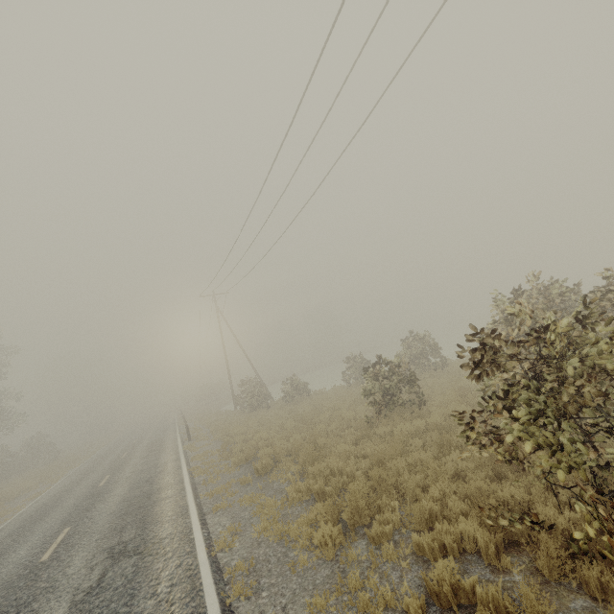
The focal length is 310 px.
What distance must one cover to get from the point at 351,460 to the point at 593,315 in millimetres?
6592

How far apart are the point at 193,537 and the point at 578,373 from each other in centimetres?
812

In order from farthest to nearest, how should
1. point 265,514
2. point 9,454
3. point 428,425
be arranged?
point 9,454 → point 428,425 → point 265,514

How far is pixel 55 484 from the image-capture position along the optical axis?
20.2m

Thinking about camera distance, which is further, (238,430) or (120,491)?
(238,430)

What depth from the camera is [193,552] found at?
641cm

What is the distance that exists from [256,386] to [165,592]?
22.5 metres

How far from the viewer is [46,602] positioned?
5.94 metres

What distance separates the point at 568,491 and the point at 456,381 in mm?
8943

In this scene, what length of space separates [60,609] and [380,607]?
588 cm

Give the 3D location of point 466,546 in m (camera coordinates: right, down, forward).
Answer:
(2.28, 3.42, 4.39)

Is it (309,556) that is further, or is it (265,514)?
(265,514)

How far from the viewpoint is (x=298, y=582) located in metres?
4.88

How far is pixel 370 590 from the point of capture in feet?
14.2

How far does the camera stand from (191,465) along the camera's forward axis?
1419cm

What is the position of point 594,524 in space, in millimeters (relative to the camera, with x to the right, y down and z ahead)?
(3365, 2545, 3596)

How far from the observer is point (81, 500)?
1291 cm

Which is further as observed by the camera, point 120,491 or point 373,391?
point 120,491

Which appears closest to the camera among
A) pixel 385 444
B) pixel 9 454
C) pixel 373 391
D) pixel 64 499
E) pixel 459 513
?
pixel 459 513

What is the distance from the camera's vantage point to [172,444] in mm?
20828

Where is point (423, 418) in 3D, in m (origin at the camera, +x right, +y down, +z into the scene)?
(3.78, 3.62, 9.95)

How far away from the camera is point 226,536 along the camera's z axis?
6.53 meters

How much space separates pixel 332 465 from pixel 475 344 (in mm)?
28159
